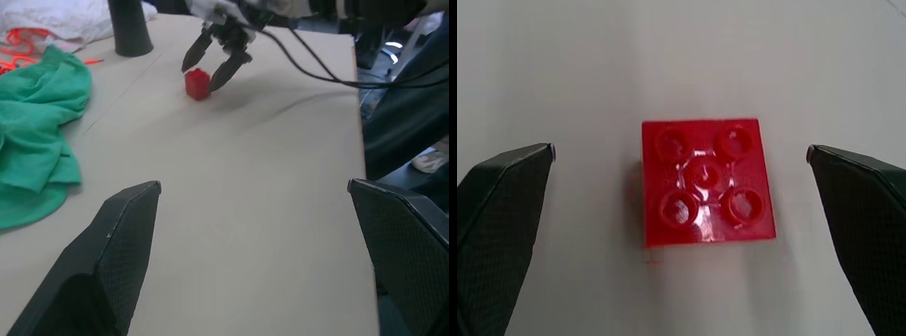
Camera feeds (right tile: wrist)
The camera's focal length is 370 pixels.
i wonder if the red cube @ column 708, row 180 is wider than 6 cm
Reply YES or NO.
Answer: NO
What is the distance between the camera and the red cube @ column 708, row 180? Answer in cm. Use a full sentence.
Answer: From where the picture was taken, the red cube @ column 708, row 180 is about 9.6 cm away.
